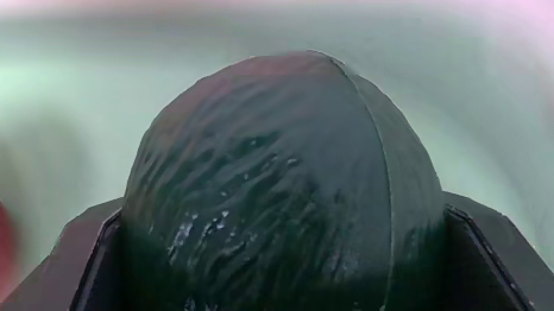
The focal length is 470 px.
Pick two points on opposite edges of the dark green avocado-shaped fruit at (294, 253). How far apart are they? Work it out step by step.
True size ≈ 5.1 cm
Edges: (121, 253), (440, 253)
Size in pixels = 440 - 121 = 319 px
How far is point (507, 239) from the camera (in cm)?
7.1
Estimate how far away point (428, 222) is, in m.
0.072
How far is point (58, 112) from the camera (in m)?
0.155
